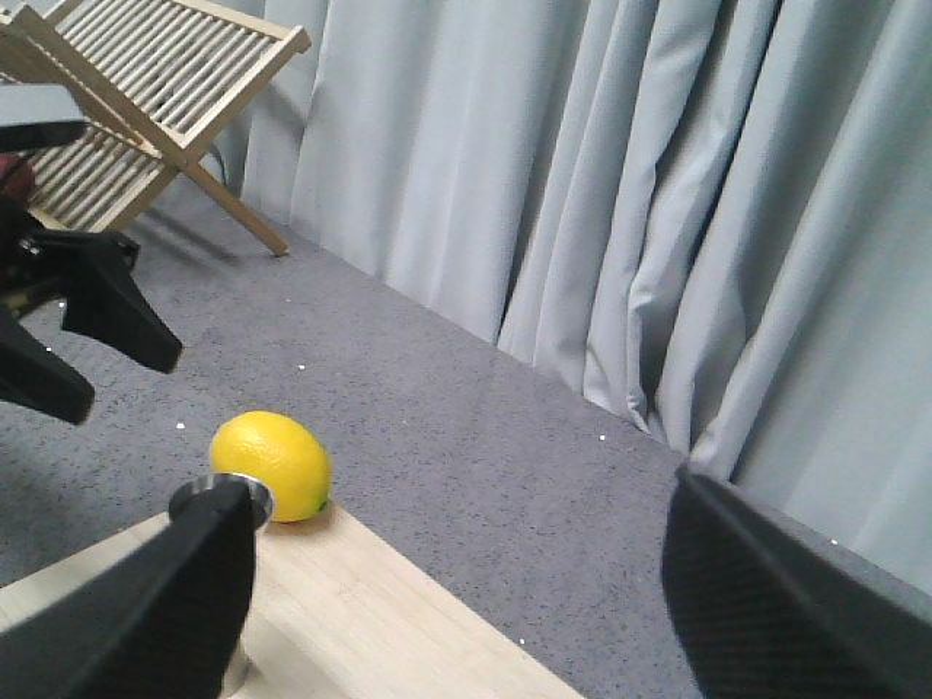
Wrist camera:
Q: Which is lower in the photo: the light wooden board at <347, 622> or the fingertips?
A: the light wooden board at <347, 622>
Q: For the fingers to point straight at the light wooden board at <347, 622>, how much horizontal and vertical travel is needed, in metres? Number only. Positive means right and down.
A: [-0.071, 0.239]
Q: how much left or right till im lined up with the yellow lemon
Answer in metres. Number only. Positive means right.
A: -0.129
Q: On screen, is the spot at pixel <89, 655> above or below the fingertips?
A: below
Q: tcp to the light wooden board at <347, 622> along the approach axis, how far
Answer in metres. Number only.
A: 0.241
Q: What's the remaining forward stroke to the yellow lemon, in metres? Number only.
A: 0.308
